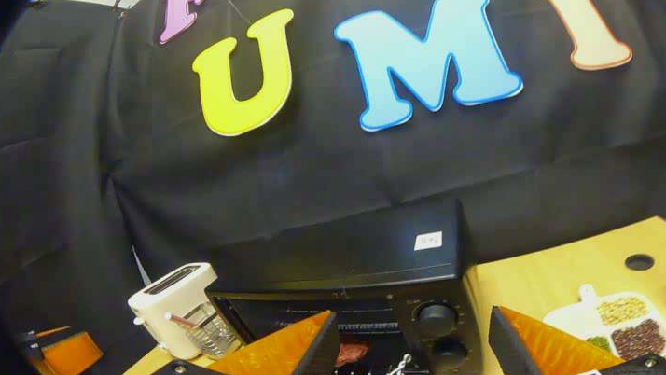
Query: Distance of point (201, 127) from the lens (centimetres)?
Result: roughly 72.1 cm
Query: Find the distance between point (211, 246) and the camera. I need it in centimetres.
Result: roughly 76.7 cm
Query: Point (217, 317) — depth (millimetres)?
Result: roughly 495 mm
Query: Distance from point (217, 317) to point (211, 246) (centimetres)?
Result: roughly 30.7 cm
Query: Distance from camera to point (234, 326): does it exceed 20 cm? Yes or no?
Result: yes
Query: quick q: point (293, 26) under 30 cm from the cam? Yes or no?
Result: no
